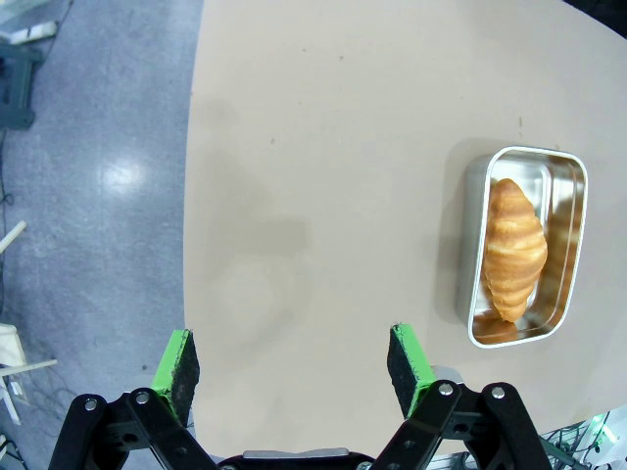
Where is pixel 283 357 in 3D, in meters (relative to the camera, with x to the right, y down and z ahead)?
(-0.030, 0.120, 0.347)

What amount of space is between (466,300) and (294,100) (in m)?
0.239

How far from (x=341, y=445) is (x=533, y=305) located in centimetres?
28.0

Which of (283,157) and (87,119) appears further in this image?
(87,119)

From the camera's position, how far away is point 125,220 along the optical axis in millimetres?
1132

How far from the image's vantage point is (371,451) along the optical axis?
0.392 metres

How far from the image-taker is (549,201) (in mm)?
320

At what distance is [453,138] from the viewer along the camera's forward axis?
0.305 m

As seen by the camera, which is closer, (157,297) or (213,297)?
(213,297)

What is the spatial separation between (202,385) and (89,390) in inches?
55.72

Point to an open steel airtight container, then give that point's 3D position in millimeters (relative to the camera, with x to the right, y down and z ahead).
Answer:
(524, 246), at (193, 6, 286)

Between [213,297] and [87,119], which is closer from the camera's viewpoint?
[213,297]

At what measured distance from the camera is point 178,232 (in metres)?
1.154

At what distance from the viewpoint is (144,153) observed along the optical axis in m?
1.083

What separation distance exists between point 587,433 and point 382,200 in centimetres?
90.6

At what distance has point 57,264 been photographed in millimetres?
1155

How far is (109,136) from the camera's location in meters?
1.060

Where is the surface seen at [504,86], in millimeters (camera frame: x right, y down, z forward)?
(188, -152, 294)
